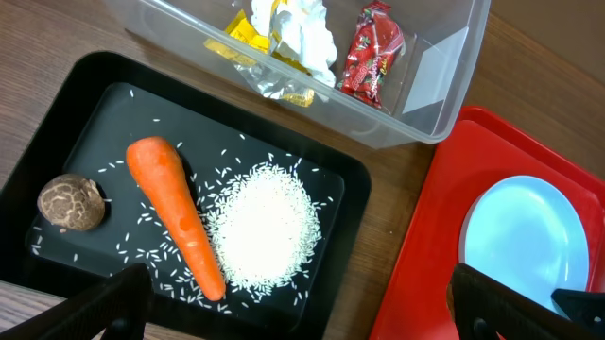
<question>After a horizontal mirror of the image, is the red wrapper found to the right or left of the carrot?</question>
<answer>left</answer>
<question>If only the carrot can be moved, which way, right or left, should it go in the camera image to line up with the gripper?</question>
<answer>right</answer>
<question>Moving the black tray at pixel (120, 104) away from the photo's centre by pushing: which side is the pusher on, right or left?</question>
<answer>right</answer>
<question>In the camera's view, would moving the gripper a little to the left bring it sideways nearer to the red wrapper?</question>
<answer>no</answer>
